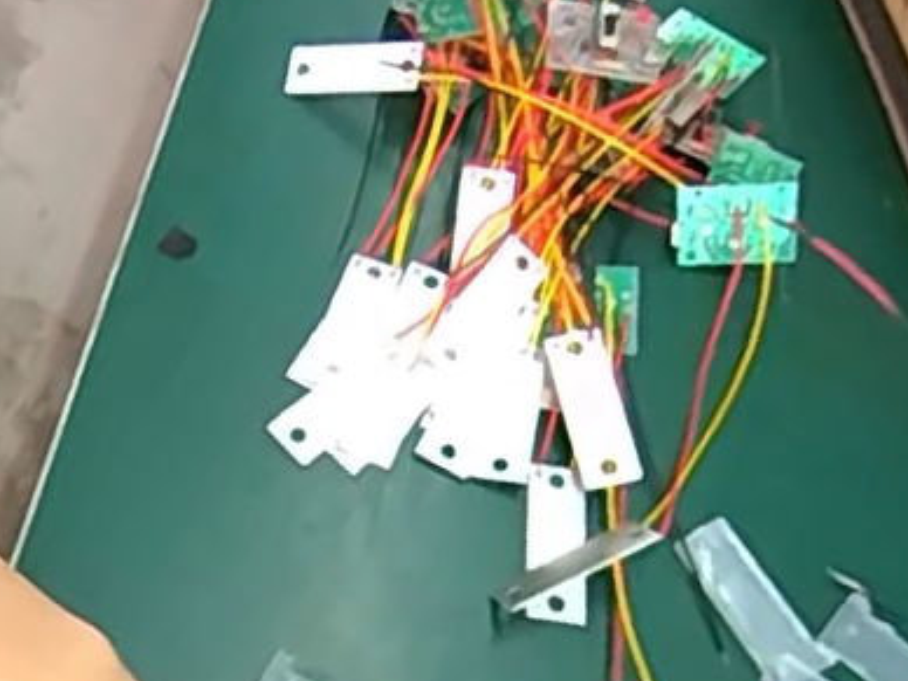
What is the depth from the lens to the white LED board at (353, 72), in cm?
46.2
